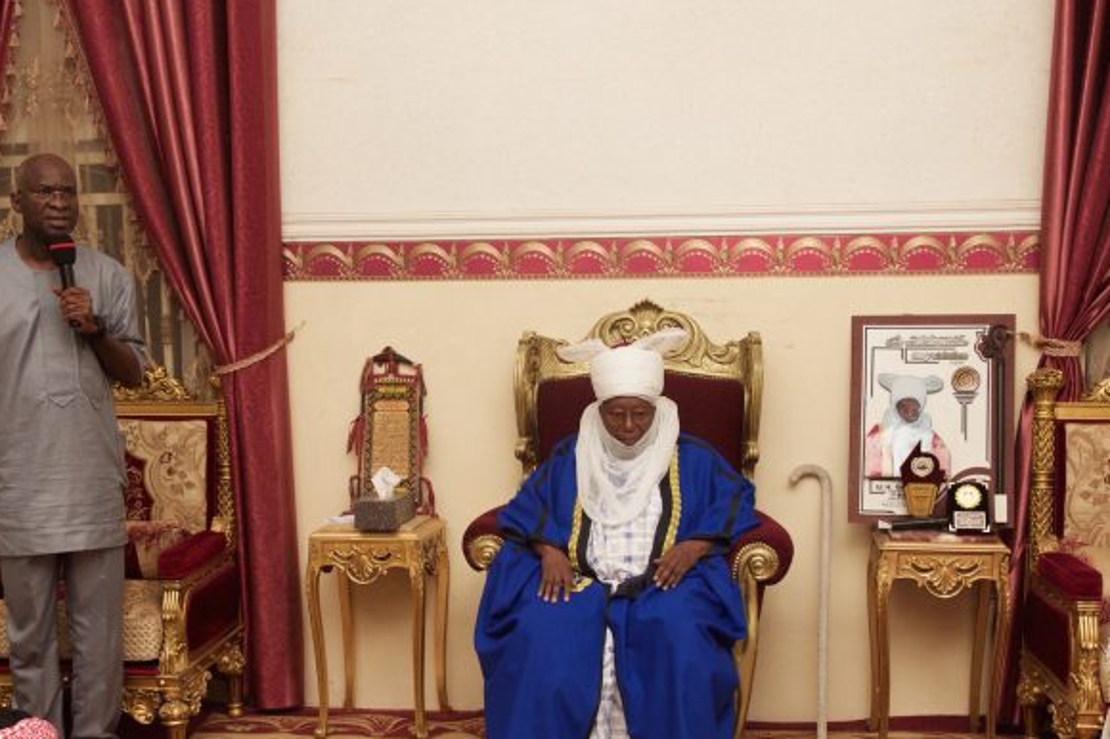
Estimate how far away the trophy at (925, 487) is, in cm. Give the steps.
Opposite edges: (920, 445), (923, 519)
Actual size ~ 25.2 cm
Size in the image = sqrt((923 - 920)**2 + (519 - 445)**2) = 74 px
Focal length ~ 1410 px
Depth = focal length * actual size / size in the image = 1410 * 25.2 / 74 = 480.2 cm
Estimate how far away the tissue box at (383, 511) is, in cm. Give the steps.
Opposite edges: (352, 516), (415, 510)
Actual size ~ 21.3 cm
Size in the image = sqrt((415 - 352)**2 + (516 - 510)**2) = 63 px
Depth = focal length * actual size / size in the image = 1410 * 21.3 / 63 = 476.7 cm
